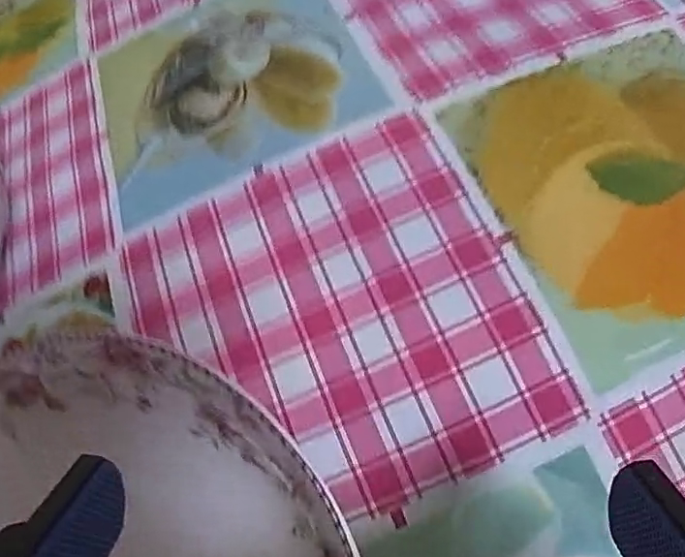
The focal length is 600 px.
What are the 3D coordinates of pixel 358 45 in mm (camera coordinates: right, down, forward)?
(6, -97, 234)

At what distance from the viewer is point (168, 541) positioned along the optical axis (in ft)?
0.525

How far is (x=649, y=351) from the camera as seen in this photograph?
0.158 meters

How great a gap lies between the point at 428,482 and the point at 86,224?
0.541 feet

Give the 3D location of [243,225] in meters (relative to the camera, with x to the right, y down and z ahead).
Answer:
(-0.035, -0.019, 0.207)

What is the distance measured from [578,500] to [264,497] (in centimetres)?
8.7

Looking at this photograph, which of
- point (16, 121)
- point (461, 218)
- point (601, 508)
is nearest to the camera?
point (601, 508)

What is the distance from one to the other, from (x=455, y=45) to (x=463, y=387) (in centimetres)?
13.8

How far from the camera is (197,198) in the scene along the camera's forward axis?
0.217m

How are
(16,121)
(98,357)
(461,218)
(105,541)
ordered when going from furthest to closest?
(16,121) → (461,218) → (98,357) → (105,541)

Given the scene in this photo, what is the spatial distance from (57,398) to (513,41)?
0.214 meters

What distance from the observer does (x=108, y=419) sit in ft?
0.584

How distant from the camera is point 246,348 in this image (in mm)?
187

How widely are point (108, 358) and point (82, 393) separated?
0.020 m

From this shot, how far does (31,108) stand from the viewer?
0.881ft

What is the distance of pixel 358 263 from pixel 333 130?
5.7 cm

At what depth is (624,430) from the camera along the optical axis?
0.151 metres

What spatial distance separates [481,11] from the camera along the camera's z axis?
0.752 ft

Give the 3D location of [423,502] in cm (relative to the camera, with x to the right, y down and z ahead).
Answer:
(2.2, 6.2, 15.6)

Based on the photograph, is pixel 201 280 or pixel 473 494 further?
pixel 201 280

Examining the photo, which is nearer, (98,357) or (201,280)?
(98,357)

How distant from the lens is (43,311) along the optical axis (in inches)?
8.37

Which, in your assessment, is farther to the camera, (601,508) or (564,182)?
(564,182)
